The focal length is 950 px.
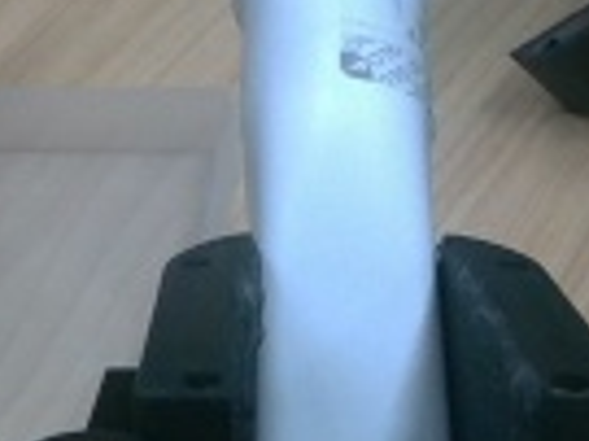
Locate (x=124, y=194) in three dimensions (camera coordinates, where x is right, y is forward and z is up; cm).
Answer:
(-4.1, 22.4, 0.6)

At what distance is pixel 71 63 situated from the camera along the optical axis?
0.254 m

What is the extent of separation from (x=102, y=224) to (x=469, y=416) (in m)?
0.145

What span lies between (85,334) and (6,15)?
112mm

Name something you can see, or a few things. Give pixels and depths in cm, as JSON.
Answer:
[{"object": "white tube", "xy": [338, 264], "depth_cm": 10.0}]

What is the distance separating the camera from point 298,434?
0.090 metres

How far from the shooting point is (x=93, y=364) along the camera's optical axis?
7.72 inches

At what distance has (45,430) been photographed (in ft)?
0.614

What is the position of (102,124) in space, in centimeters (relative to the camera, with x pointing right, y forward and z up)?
(-4.8, 23.5, 2.3)

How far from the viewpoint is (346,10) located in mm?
122

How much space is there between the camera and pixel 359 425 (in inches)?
3.57

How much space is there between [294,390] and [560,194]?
0.137m

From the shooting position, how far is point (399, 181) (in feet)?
0.349

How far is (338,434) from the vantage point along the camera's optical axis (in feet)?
0.296
